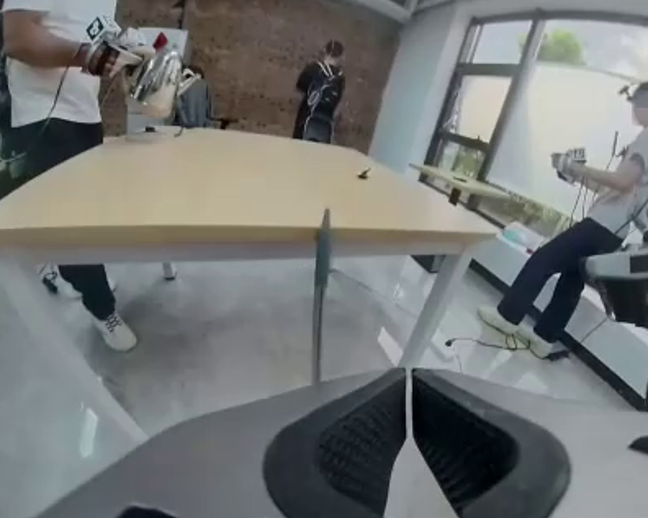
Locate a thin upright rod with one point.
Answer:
(318, 309)

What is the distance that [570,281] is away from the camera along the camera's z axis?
880 mm

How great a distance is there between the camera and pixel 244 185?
1.459ft

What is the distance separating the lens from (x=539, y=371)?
3.044 feet

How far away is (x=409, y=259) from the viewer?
1855mm

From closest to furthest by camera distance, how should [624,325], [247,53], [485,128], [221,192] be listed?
[221,192]
[624,325]
[485,128]
[247,53]

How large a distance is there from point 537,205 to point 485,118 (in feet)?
3.768

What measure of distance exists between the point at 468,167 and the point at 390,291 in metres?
1.845

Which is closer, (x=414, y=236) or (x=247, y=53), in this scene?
(x=414, y=236)

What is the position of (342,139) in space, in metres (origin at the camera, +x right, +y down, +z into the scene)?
(0.202, -1.703, 3.361)

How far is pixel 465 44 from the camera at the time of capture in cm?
198.2

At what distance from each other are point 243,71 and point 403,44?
2.124m

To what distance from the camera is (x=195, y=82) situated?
6.249 feet

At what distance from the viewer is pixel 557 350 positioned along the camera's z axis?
1055 mm

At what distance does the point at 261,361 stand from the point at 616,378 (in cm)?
198.8

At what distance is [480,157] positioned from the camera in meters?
2.116

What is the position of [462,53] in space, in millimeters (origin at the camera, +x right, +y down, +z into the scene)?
(1411, -2436, 2036)

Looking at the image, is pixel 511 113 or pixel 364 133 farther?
pixel 364 133
